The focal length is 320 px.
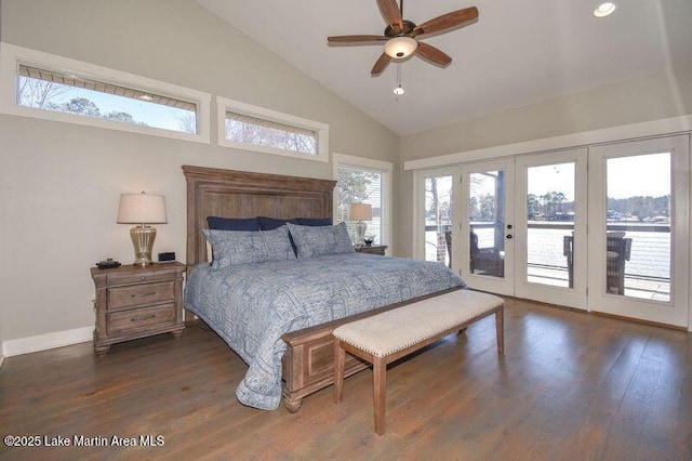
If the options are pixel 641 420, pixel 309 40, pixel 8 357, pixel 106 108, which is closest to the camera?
pixel 641 420

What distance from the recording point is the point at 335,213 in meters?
4.98

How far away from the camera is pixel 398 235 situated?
609 centimetres

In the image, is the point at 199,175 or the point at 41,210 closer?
the point at 41,210

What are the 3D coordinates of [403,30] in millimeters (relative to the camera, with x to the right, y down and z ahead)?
(446, -1540, 2434)

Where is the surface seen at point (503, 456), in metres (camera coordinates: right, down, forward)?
(0.78, 1.12, 1.57)

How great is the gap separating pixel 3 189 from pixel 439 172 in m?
5.36

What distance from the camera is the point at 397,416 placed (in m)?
1.90

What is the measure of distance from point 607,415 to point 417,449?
123 cm

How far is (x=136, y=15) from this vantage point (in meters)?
3.23

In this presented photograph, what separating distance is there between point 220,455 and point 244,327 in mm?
747

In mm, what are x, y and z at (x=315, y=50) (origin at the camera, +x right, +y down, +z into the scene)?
(-396, -2313, 4051)

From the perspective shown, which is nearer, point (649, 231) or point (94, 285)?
point (94, 285)

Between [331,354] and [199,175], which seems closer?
[331,354]

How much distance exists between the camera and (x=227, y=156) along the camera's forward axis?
387 centimetres

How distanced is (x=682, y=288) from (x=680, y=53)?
94.7 inches

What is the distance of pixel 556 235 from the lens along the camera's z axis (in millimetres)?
4227

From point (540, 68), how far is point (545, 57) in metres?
0.18

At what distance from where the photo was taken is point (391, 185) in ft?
19.4

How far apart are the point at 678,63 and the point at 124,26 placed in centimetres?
569

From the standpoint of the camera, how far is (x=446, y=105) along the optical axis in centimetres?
477

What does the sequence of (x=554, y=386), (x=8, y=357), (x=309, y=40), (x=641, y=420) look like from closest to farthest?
(x=641, y=420) → (x=554, y=386) → (x=8, y=357) → (x=309, y=40)

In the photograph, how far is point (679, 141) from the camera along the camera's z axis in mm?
3318
